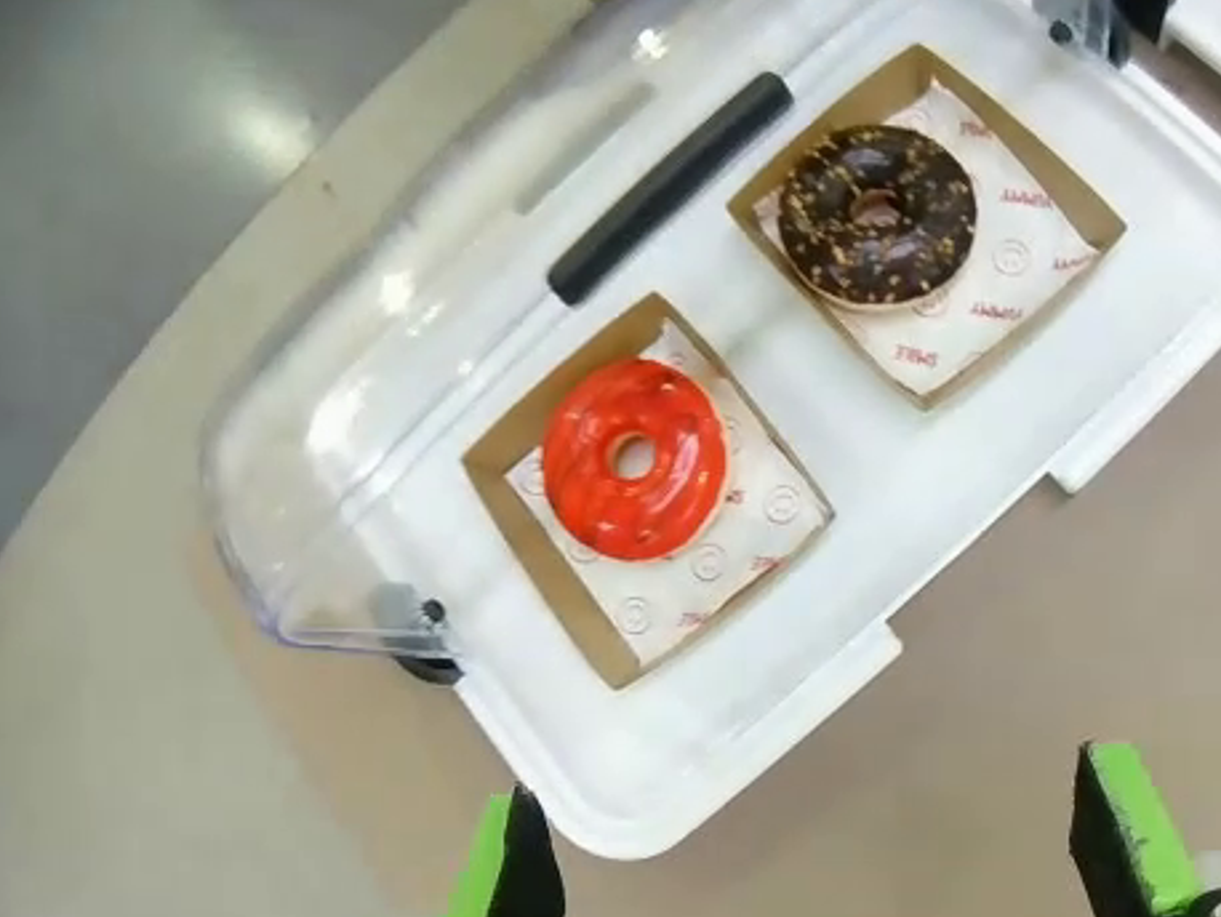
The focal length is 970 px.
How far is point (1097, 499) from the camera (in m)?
0.42
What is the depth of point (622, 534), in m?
0.44
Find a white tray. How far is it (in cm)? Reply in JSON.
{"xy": [633, 766], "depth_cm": 44.7}
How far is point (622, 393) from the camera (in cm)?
44.8
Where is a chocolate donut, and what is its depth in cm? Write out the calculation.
Location: (875, 206)
Endpoints: (779, 217), (977, 217)
Size in pixels = 977 − 779 = 198 px
Real size ≈ 9.2 cm
Depth = focal length × real size ÷ size in pixels = 970 × 9.2 ÷ 198 = 45.1 cm
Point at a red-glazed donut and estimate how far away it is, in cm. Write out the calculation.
Location: (646, 515)
Endpoints: (569, 528), (705, 392)
Size in pixels = √((705 − 569)² + (528 − 392)²) = 192 px
Real size ≈ 8.8 cm
Depth = focal length × real size ÷ size in pixels = 970 × 8.8 ÷ 192 = 44.5 cm
